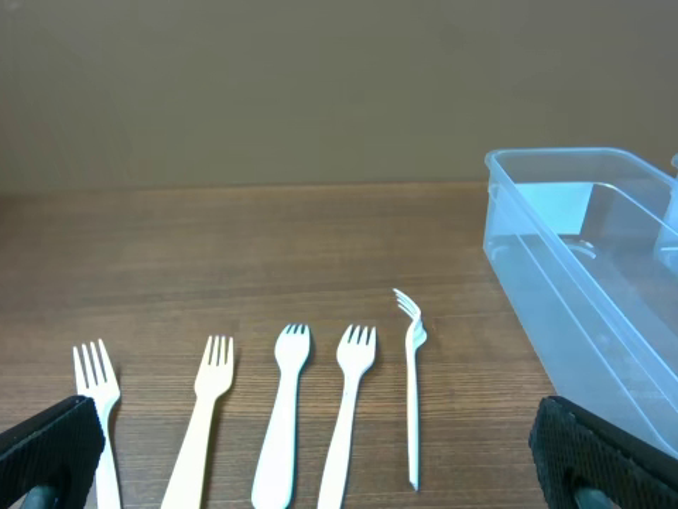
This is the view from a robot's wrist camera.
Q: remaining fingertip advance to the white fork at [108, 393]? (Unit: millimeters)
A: about 174 millimeters
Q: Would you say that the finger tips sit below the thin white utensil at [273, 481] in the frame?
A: no
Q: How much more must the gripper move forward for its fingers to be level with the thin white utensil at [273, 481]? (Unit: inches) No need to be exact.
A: about 4 inches
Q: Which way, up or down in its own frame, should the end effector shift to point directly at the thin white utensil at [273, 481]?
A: down
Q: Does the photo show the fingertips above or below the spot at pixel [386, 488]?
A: above
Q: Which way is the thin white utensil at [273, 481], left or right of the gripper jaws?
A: left
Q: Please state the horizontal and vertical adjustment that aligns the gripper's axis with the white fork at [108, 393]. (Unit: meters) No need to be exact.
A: left by 0.15 meters, down by 0.16 meters
